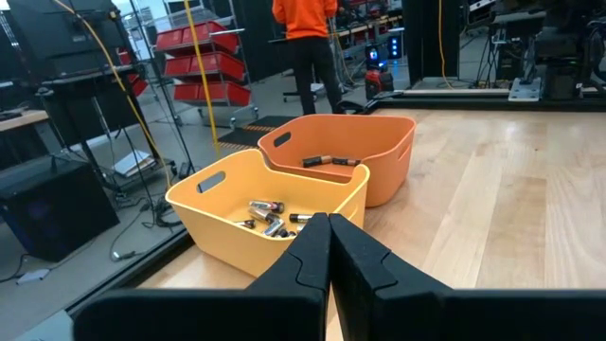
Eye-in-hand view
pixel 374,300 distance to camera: 0.06 m
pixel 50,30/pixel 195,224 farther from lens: pixel 50,30
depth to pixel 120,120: 2.97 m
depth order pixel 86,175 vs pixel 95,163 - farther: pixel 95,163
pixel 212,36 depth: 3.52 m
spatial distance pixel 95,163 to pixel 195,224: 2.74 m
